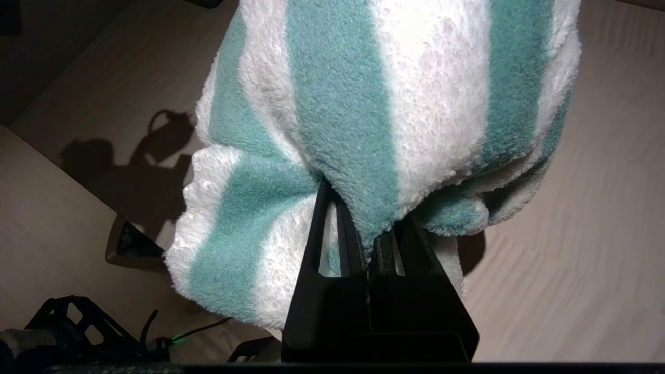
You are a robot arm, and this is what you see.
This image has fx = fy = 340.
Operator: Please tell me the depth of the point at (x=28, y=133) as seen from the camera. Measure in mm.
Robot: About 479mm from the camera.
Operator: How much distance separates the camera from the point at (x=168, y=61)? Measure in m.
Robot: That's 0.463m.
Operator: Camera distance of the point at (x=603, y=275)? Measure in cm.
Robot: Close to 31.1cm.
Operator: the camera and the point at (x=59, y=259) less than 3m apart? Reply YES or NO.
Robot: YES
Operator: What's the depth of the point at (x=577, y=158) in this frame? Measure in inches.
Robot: Close to 14.0in.
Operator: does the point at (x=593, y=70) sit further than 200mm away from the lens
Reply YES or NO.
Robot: YES
